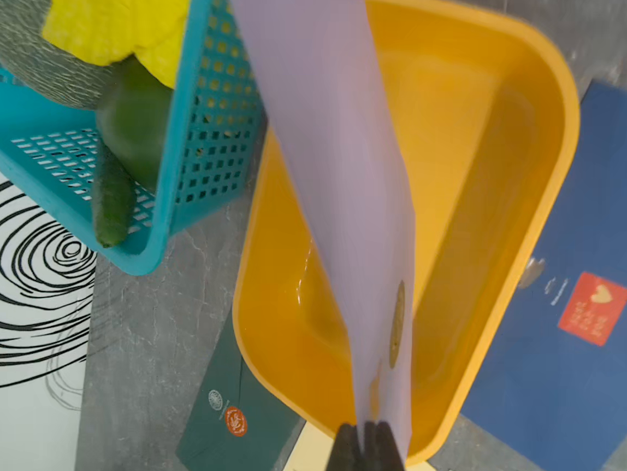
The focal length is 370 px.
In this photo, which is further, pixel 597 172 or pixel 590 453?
pixel 590 453

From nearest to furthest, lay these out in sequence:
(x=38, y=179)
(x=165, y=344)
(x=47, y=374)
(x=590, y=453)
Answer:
1. (x=590, y=453)
2. (x=38, y=179)
3. (x=165, y=344)
4. (x=47, y=374)

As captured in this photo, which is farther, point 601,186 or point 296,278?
point 296,278

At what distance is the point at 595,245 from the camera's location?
19.8cm

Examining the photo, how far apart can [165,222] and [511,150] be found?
0.704 feet

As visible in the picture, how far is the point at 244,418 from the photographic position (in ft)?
1.24

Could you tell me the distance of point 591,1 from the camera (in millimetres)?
182

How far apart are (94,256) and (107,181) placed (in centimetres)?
25.6

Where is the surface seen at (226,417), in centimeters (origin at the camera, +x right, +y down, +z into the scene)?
(-8.5, 17.2, 39.1)

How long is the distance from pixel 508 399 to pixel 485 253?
3.80 inches

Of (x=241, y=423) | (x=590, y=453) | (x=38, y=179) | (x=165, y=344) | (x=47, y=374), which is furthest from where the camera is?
(x=47, y=374)

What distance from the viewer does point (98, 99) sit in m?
0.29

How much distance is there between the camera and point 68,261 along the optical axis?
18.36 inches

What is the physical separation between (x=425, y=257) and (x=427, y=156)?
66 millimetres

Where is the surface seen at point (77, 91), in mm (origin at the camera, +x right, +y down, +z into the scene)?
(-167, -98, 289)

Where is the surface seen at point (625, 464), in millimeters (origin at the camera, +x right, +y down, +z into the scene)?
(194, 133, 206)

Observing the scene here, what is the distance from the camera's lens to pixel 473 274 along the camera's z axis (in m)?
0.24

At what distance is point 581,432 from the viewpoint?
21.6cm

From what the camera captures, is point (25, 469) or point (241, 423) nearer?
point (241, 423)

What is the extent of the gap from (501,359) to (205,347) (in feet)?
0.93

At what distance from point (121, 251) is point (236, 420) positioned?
8.38 inches

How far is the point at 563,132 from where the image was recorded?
149mm

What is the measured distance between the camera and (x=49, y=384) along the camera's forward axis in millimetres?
519
